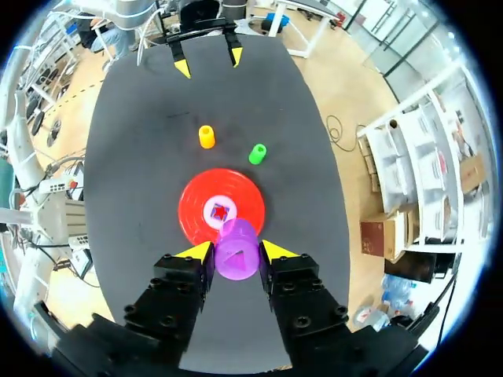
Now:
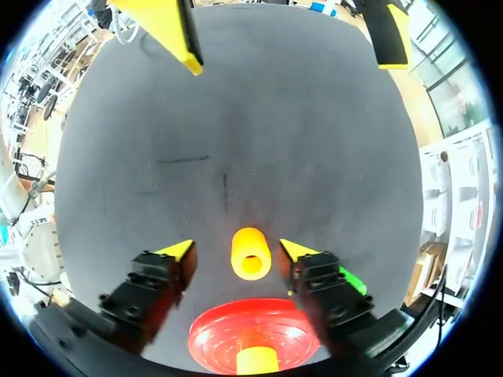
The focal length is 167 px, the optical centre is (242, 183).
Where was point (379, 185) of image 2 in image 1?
[274, 117]
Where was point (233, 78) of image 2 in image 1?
[199, 83]
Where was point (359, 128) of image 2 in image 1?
[260, 95]
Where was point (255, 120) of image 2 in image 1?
[208, 98]
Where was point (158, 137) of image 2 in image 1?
[167, 108]
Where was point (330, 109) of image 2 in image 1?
[243, 89]
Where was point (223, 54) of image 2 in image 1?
[194, 73]
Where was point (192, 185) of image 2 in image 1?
[183, 123]
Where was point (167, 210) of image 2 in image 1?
[172, 134]
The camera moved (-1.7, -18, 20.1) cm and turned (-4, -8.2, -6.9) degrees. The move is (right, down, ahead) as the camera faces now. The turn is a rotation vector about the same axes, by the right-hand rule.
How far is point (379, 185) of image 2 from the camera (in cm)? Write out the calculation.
In image 1: (274, 117)
Lens distortion: too large to triangulate
Depth: about 15.7 cm
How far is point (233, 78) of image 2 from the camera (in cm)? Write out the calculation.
In image 1: (199, 83)
Lens distortion: too large to triangulate
Depth: about 16.9 cm
